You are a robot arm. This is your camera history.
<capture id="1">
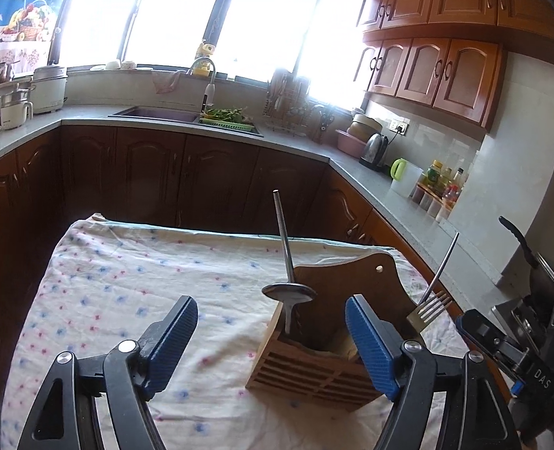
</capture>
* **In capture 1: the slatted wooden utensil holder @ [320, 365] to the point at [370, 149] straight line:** 137.3 cm.
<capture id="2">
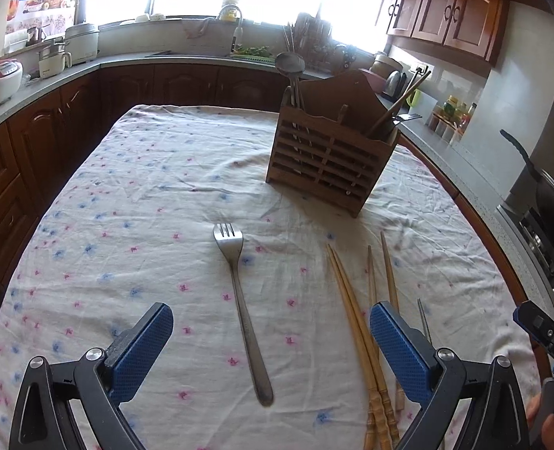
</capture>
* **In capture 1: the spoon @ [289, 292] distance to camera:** 14.5 cm.
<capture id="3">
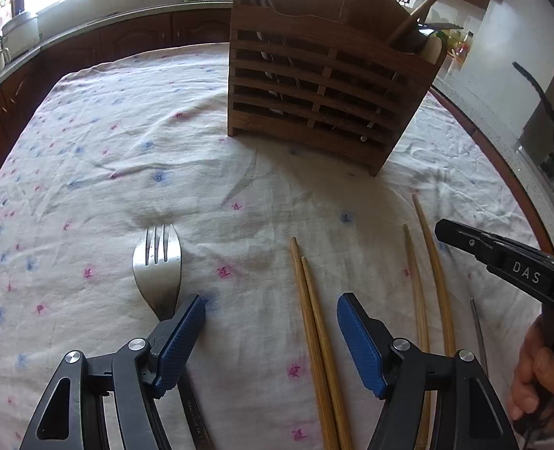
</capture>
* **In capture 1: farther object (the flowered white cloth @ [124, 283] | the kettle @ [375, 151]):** The kettle.
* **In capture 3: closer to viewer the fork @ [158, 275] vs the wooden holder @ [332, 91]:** The fork.
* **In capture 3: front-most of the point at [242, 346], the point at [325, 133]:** The point at [242, 346].
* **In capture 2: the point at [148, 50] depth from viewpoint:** 121.9 cm.
